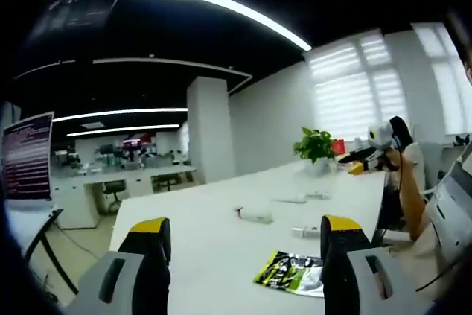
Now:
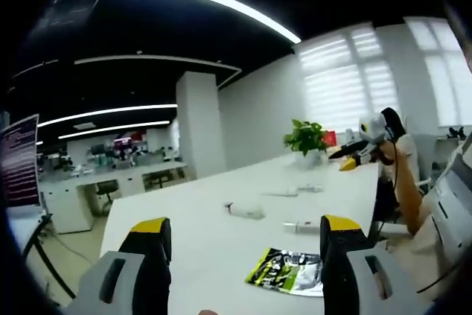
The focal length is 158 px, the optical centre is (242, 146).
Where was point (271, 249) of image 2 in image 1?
[278, 252]
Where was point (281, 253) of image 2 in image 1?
[288, 256]
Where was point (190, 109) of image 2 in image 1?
[200, 113]
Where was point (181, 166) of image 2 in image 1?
[190, 170]
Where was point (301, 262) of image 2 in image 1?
[306, 265]
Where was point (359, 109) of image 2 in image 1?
[368, 118]
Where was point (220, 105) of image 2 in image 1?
[231, 111]
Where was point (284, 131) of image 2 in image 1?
[294, 139]
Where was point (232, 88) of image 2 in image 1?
[243, 94]
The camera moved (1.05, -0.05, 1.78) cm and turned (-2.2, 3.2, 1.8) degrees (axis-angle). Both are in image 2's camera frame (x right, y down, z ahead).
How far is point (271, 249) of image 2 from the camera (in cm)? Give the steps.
Same point in image 1: (278, 252)
Lens distortion: too large to triangulate
Depth by eye: about 31.7 cm
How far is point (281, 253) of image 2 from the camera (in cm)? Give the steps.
Same point in image 1: (288, 256)
Lens distortion: too large to triangulate
Depth by eye: about 29.6 cm
